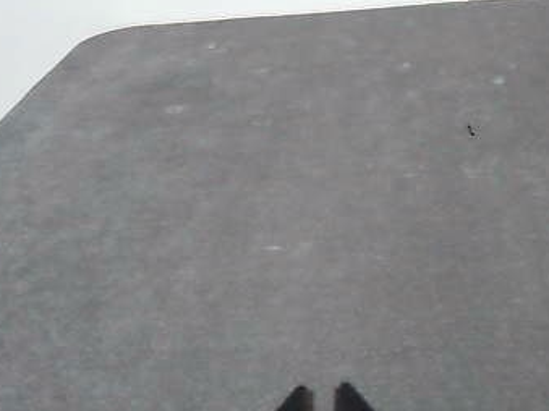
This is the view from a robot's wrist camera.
**Can you tell how far the point at (454, 73) is from the camera? [inches] A rough figure will do.**
I'd say 22 inches.

**From the point at (208, 306), how far is the point at (454, 73)? [inches] A rough figure will do.**
Somewhere around 12 inches.

**Between the point at (21, 390) and the point at (493, 107), which is further from where the shot was taken?**
It would be the point at (493, 107).

**how far is it the point at (493, 107) to the point at (517, 317)
[inches] A rough figure will do.**
9 inches

**I need to know: is the point at (517, 317) nearer the camera than the point at (347, 180) is?**
yes

**What's the camera depth reading for the point at (208, 306)? [inches] A rough figure will do.**
I'd say 14 inches.

